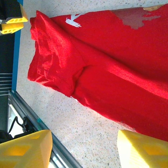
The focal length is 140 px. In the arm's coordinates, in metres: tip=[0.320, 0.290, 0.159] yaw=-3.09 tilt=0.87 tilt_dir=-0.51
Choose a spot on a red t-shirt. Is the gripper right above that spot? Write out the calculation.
Red t-shirt: pixel (127, 59)
Where the gripper would land: (154, 106)
Error right in the picture ≈ -0.037 m
Error up in the picture ≈ 0.068 m
Picture right, in the arm's axes = (cos(yaw), sin(yaw)) = (cos(-3.09), sin(-3.09)) = (-0.999, -0.052)
Picture up, in the arm's axes = (-sin(yaw), cos(yaw)) = (0.052, -0.999)
Move = error right × picture right + error up × picture up = -0.037 × (-0.999, -0.052) + 0.068 × (0.052, -0.999) = (0.040, -0.066) m
Target = tip + move = (0.320, 0.290) + (0.040, -0.066) = (0.360, 0.224) m
Distance to move = √(0.040² + (-0.066)²) = 0.077 m
Lined up (within 0.02 m)? 0.077 ≥ 0.02, so no
